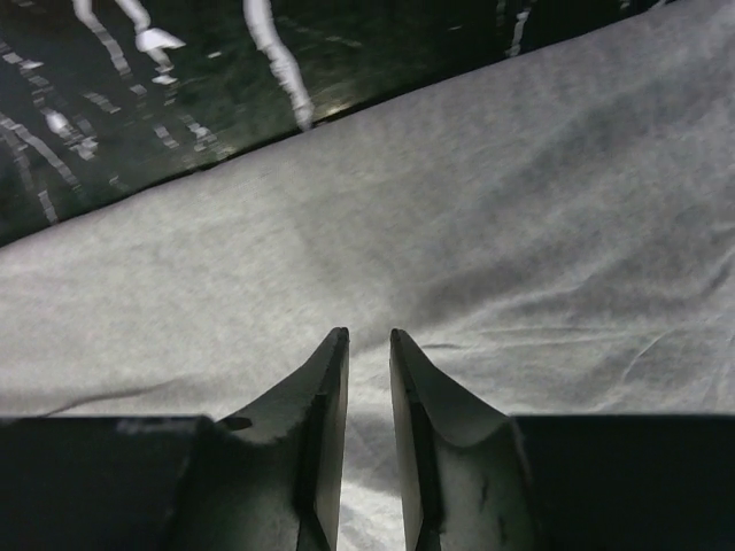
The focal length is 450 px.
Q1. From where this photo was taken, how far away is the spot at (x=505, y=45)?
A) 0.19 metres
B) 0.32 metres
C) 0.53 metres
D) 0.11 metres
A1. D

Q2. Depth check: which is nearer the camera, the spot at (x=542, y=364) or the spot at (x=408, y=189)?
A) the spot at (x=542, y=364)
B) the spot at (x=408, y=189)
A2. B

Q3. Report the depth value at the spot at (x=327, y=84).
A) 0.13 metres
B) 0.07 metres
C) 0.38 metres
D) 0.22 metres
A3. A

